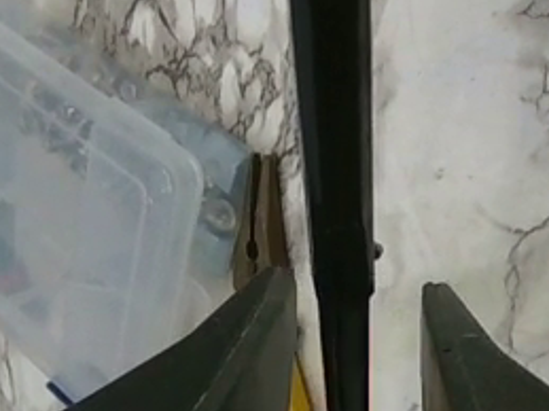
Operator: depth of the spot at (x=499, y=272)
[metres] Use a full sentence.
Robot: The depth of the spot at (x=499, y=272) is 0.258 m.
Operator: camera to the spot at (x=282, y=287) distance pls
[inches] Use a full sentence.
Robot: The spot at (x=282, y=287) lies at roughly 5.4 in from the camera.
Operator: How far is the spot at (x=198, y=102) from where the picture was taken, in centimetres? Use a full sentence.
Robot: The spot at (x=198, y=102) has a depth from the camera of 33.3 cm.
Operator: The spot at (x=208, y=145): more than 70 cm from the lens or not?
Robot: no
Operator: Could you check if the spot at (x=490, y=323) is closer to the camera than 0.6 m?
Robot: yes
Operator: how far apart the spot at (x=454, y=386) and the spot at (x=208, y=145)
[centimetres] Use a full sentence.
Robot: The actual distance between the spot at (x=454, y=386) and the spot at (x=208, y=145) is close to 23.9 cm.
